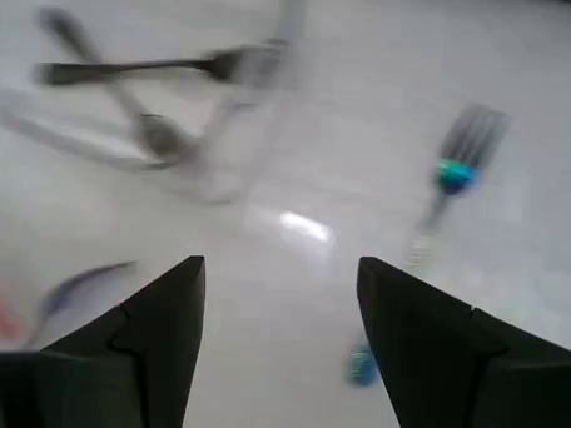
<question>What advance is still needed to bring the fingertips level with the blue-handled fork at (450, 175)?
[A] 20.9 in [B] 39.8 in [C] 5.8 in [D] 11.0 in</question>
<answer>[C] 5.8 in</answer>
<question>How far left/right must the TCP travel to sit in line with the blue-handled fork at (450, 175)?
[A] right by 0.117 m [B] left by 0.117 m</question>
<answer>[A] right by 0.117 m</answer>
